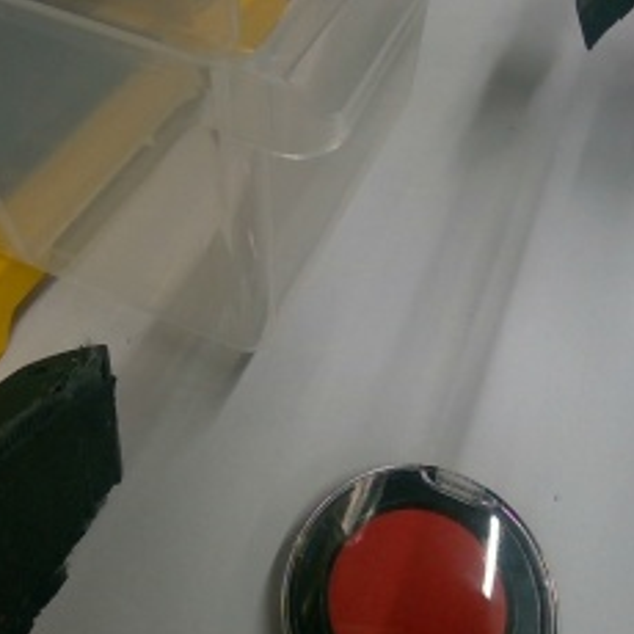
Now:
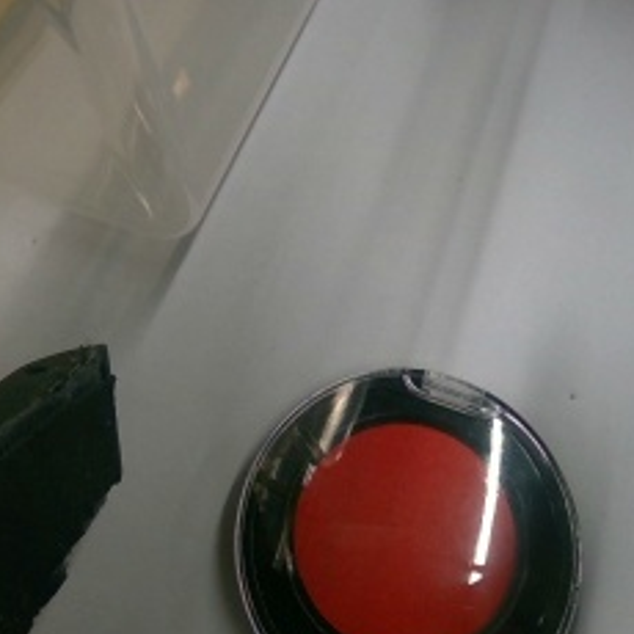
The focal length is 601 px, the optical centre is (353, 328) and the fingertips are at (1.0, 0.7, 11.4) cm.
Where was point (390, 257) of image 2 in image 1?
[412, 375]
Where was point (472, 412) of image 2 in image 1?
[474, 503]
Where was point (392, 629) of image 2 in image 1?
out of view
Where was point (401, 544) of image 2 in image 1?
[412, 609]
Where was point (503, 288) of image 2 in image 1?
[502, 405]
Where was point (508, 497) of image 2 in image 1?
[501, 575]
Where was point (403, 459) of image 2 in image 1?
[416, 539]
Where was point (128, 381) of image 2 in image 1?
[198, 463]
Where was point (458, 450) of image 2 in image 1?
[462, 534]
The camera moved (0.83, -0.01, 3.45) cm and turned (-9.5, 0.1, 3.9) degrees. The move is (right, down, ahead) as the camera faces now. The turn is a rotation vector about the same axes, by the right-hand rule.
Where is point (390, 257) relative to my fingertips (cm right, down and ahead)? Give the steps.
Same point in image 1: (412, 375)
Lens distortion: small
Corrected for the turn = (412, 375) rotated by (9.5, -0.1, -3.9) degrees = (411, 271)
Shift in x = 411 - 390 = 21 px
Pixels from centre = 411 - 353 = 58 px
Depth = (focal length * move right - pixels from centre * move ahead) / shift = (601 * 0.83 - 58 * 3.45) / 21 = (498.83 - 200.1) / 21 = 298.73 / 21 = 14.2 cm
Right of the camera = (x - centre x) * depth / focal length = (390 - 353) * 14.2 / 601 = 0.9 cm
Down from the camera = (y - centre y) * depth / focal length = (257 - 328) * 14.2 / 601 = -1.7 cm
From the fingertips = (right, down, depth) - fingertips = (0.9, -1.7, 14.2) - (1.0, 0.7, 11.4) = (-0.1, -2.4, 2.8) cm
Between the fingers? no
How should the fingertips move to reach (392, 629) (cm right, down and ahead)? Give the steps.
Same point in image 1: out of view, so can't triangulate
Estimated depth ≈ 10.4 cm
Right of the camera = (x - centre x) * depth / focal length = (392 - 353) * 10.4 / 601 = 0.7 cm
Down from the camera = (y - centre y) * depth / focal length = (629 - 328) * 10.4 / 601 = 5.2 cm
From the fingertips = (right, down, depth) - fingertips = (0.7, 5.2, 10.4) - (1.0, 0.7, 11.4) = (-0.3, 4.5, -1.0) cm
Between the fingers? no
